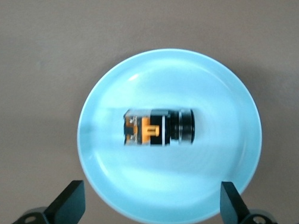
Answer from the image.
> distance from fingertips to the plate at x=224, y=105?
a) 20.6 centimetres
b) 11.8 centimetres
b
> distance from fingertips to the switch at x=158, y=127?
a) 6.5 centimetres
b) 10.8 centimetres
a
